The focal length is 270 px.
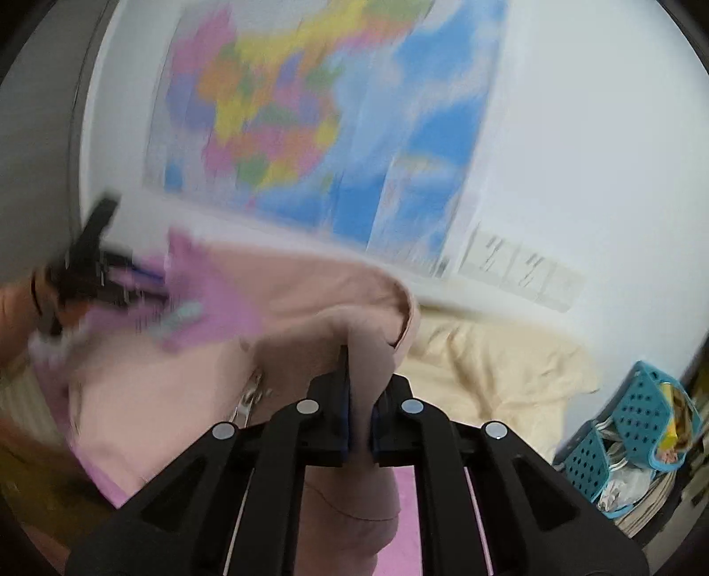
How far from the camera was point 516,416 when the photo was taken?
31.2cm

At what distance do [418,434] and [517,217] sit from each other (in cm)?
44.5

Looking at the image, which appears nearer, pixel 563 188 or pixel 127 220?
pixel 563 188

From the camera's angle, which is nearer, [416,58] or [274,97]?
[416,58]

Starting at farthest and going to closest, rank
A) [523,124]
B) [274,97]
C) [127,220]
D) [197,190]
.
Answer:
[127,220], [197,190], [274,97], [523,124]

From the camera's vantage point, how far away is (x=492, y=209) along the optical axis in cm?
40.5

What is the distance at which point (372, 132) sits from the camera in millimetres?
413

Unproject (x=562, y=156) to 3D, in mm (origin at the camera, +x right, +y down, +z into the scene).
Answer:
(345, -220, 318)

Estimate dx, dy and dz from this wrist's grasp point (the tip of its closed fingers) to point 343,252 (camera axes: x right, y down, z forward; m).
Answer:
(-0.024, -0.106, 0.400)

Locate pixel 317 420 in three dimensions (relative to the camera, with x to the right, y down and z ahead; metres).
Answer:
(-0.011, 0.037, 0.071)

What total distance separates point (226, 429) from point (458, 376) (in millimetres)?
378

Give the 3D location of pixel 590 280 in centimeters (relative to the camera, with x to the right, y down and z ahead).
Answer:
(44.4, -1.6, 37.9)

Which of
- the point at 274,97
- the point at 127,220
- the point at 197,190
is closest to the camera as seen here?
the point at 274,97

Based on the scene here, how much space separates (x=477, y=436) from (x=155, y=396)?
0.277 m

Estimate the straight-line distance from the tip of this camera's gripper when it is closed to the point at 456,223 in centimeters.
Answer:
38.0

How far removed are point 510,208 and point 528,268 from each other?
0.360 ft

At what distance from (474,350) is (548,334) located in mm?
222

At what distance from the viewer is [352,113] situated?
16.01 inches

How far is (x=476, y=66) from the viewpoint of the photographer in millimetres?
304

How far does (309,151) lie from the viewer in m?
0.461

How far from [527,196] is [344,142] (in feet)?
1.078

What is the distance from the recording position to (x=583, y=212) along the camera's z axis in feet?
1.121

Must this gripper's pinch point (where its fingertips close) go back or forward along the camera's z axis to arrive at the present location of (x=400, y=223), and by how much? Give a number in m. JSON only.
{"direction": "forward", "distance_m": 0.339}

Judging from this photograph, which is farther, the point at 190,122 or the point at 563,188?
the point at 190,122

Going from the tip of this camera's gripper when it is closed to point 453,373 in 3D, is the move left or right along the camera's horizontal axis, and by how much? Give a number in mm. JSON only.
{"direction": "right", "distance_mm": 145}

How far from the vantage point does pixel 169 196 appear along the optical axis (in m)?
0.619

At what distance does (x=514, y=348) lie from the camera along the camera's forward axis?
38.6 centimetres
